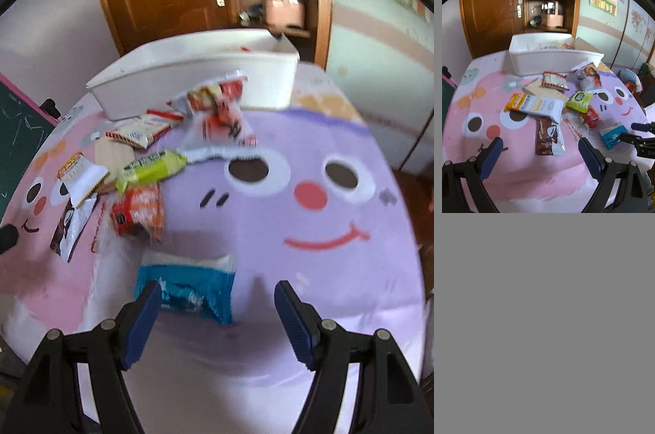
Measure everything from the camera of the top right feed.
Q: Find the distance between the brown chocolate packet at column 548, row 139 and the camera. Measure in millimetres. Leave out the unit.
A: 174
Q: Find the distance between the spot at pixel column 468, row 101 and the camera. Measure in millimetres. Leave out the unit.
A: 225
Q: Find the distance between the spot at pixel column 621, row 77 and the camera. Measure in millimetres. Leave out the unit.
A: 1261
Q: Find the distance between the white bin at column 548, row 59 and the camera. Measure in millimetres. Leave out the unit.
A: 264
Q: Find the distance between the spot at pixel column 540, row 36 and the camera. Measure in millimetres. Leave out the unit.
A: 392
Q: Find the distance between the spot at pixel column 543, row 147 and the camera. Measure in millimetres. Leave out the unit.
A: 171
